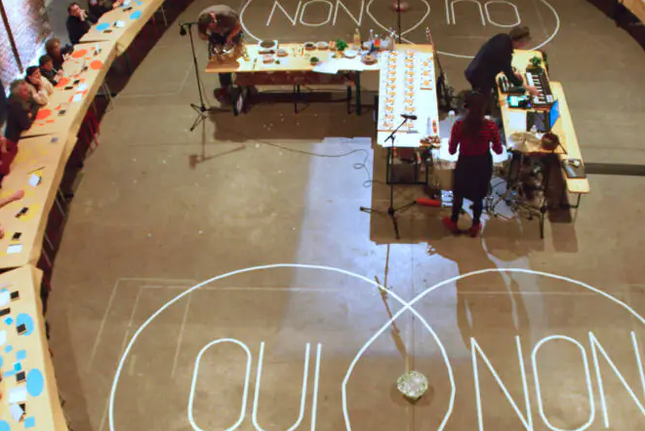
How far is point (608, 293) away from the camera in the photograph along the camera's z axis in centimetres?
979

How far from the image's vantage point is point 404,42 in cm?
1485

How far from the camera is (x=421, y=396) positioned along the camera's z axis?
8.65 meters

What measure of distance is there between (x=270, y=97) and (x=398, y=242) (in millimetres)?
4264

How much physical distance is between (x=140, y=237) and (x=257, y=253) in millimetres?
1596

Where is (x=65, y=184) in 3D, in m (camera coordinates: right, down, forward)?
(-3.63, -0.41, 11.77)

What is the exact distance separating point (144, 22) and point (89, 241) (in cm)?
547

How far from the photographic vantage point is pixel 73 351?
30.5ft

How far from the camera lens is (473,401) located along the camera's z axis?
8.60 meters

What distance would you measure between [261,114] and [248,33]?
8.97 ft

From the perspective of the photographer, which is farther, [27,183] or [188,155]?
[188,155]

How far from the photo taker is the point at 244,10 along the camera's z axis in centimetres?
1644

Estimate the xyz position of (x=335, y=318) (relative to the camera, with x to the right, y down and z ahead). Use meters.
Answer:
(0.15, 1.22, 9.60)

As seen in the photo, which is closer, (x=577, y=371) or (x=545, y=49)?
(x=577, y=371)

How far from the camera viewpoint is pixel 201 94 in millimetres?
13672

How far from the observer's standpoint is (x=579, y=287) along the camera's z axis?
989 centimetres

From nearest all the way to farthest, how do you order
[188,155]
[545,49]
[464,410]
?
[464,410] < [188,155] < [545,49]

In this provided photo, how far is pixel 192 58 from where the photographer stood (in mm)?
14886

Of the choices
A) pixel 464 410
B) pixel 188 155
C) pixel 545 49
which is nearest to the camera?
pixel 464 410

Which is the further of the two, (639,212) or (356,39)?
(356,39)

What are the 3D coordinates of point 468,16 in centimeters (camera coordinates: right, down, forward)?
(280, -377, 1592)

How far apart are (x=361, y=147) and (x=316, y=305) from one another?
352cm

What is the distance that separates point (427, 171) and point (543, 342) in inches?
132
